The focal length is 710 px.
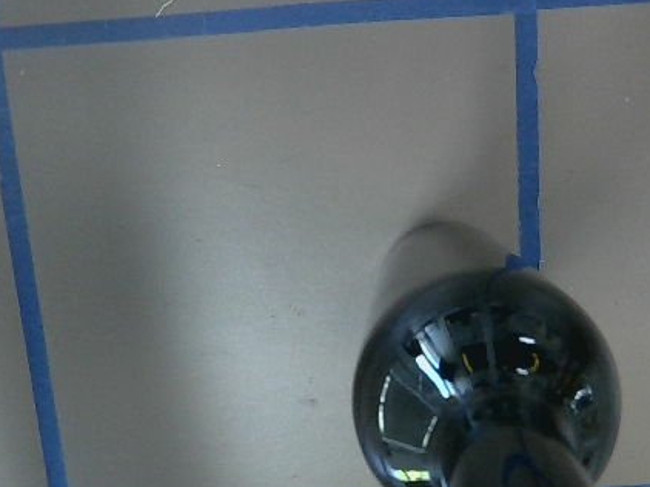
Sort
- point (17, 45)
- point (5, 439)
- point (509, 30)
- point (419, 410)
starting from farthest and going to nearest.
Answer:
point (5, 439)
point (17, 45)
point (509, 30)
point (419, 410)

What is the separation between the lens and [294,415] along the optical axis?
354 mm

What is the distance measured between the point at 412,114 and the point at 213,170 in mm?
96

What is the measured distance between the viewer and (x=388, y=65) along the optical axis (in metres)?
0.32

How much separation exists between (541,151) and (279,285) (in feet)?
0.45

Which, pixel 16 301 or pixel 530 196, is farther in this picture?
pixel 16 301

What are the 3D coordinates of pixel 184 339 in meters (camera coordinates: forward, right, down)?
(0.354, -0.068, 0.047)

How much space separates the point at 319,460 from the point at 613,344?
6.15 inches

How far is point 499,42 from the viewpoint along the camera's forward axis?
1.037 feet

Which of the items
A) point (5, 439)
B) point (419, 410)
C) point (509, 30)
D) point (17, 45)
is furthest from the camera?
point (5, 439)

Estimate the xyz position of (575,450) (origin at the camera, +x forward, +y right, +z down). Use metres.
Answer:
(0.151, 0.055, 0.046)

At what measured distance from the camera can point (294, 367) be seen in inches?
13.78

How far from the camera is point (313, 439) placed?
35.5 cm

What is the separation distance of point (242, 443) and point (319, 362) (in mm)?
58

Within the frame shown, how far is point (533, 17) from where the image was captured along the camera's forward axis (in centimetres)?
31.3

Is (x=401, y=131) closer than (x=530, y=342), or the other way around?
(x=530, y=342)

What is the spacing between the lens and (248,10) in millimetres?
327

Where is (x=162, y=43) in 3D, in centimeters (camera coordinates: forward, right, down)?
(33.4, -7.2, -9.0)

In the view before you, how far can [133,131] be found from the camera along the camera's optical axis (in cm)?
34.1

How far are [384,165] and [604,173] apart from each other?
0.10 meters

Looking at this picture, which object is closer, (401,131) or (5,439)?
(401,131)

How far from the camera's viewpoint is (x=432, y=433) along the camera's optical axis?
0.545 feet
